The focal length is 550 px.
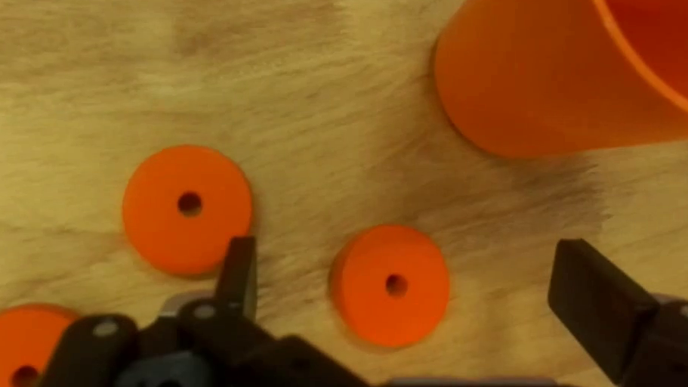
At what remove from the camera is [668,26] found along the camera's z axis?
0.176 meters

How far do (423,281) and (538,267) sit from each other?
5.0 centimetres

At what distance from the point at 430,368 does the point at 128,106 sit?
12.5 centimetres

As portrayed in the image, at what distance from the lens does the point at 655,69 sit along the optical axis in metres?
0.178

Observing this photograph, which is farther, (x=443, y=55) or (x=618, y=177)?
(x=618, y=177)

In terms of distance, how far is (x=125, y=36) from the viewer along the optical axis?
0.536 feet

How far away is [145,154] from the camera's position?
161mm

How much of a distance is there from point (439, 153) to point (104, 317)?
124 millimetres

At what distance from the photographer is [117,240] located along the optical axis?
0.509 feet

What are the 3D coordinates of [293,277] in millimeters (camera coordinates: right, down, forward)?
(-16, 26, 170)

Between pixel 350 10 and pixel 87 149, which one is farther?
pixel 350 10

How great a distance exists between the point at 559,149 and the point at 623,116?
0.037 metres

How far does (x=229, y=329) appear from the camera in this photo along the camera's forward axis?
0.353 feet

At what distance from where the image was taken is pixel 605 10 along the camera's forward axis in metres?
0.112

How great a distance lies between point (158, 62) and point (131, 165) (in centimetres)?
3.3

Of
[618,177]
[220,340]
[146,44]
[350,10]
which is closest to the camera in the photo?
[220,340]

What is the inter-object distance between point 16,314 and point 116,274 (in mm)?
27

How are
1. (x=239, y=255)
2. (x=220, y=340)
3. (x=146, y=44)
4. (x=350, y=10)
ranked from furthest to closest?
(x=350, y=10)
(x=146, y=44)
(x=239, y=255)
(x=220, y=340)

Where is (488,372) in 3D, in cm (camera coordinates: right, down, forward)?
(4.7, 5.9, 18.7)

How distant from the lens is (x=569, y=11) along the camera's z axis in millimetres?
119

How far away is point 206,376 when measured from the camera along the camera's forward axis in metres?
0.112

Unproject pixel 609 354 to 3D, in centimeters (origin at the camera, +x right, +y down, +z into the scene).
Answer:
(6.3, 3.8, 13.8)
